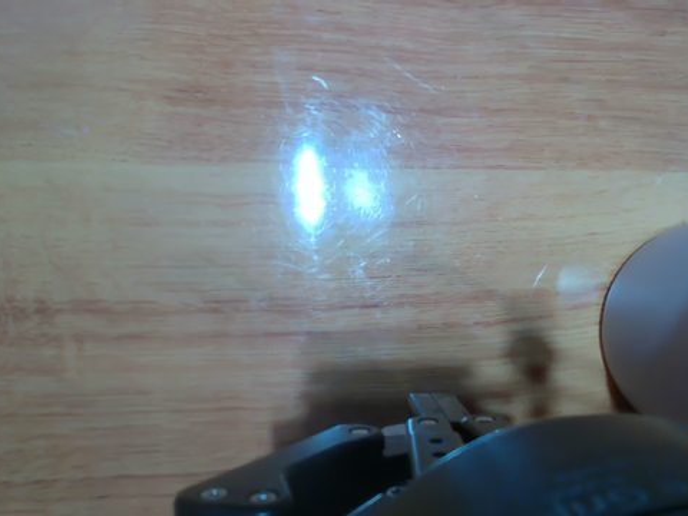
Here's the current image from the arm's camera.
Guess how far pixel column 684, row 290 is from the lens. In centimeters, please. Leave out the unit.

31.4

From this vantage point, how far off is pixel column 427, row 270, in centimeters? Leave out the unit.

39.2

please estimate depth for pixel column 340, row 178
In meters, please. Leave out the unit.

0.391

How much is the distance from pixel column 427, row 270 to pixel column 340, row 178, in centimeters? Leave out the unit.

7.7

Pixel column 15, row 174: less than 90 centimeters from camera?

Yes.

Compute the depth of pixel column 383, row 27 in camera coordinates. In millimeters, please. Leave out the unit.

393

